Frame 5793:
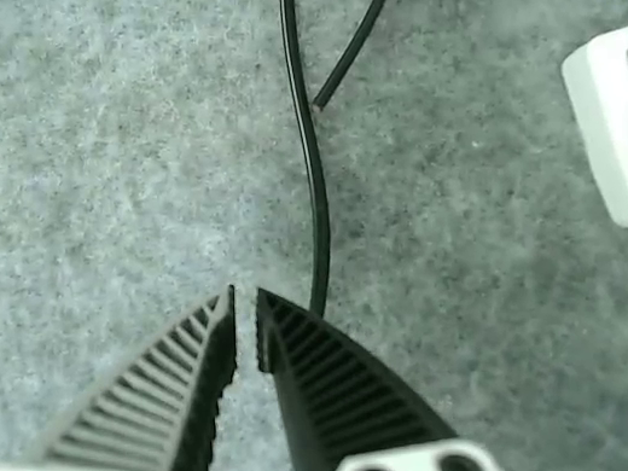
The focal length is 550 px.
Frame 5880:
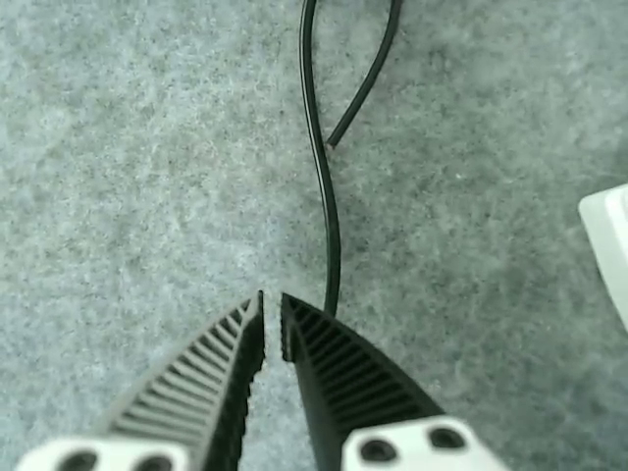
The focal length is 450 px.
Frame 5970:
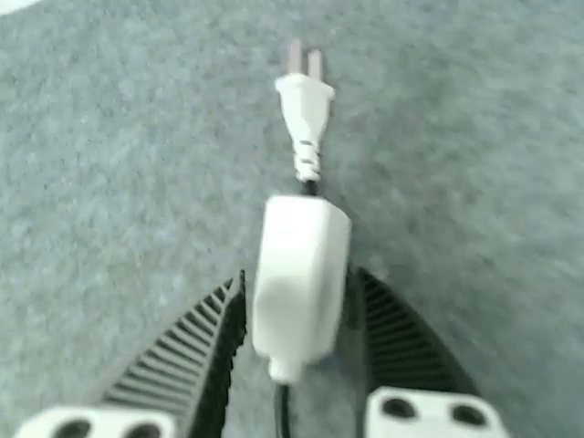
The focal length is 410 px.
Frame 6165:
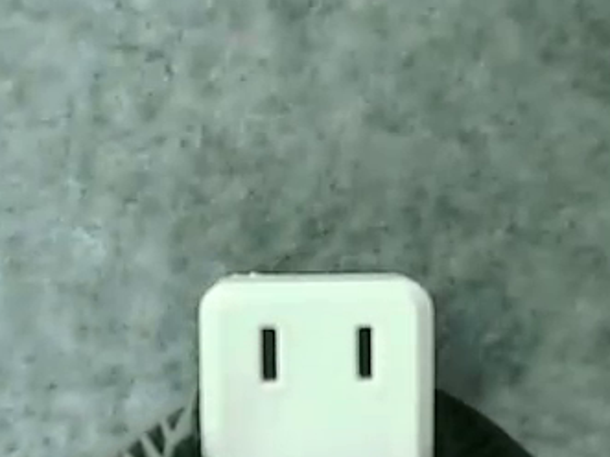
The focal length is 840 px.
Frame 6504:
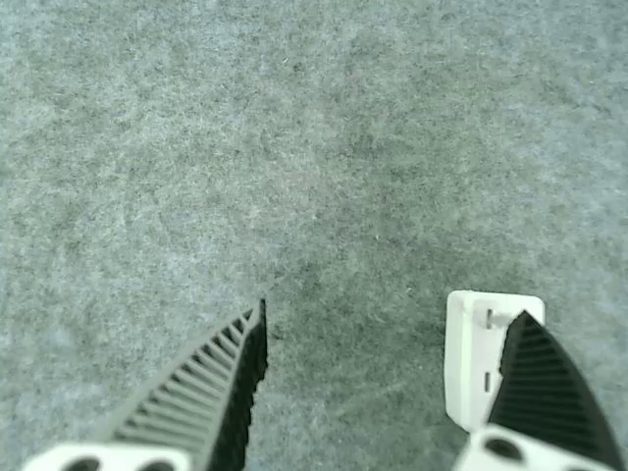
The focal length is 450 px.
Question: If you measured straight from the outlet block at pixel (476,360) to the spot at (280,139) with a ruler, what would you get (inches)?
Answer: 4.2 inches

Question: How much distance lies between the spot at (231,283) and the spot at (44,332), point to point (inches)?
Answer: 2.6 inches

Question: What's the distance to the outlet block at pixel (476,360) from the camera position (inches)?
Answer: 5.7 inches

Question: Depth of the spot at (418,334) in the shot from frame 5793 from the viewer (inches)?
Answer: 5.6 inches

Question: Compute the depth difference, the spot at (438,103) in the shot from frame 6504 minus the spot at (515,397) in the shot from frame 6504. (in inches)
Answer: 3.7 inches

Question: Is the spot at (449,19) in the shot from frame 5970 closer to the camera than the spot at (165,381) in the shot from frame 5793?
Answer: nope

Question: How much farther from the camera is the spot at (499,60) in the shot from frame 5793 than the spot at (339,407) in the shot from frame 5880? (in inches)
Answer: 2.2 inches

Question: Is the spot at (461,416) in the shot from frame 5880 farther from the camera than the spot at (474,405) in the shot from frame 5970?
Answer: yep

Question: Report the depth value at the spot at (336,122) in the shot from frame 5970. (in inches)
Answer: 6.8 inches

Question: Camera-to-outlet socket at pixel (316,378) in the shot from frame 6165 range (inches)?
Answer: 3.9 inches

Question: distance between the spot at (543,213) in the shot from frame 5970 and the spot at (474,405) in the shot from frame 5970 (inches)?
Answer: 3.9 inches

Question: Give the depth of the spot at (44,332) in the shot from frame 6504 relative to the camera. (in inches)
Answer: 6.2 inches

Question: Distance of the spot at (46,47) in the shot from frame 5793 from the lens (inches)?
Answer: 5.8 inches

